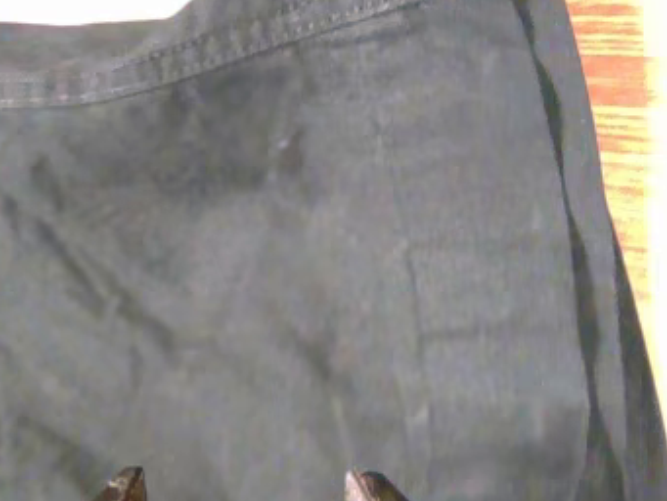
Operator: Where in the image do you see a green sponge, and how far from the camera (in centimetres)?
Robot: Not in this picture
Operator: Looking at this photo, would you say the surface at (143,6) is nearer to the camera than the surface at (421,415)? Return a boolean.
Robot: False
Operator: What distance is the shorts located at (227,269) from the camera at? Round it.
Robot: About 22 cm
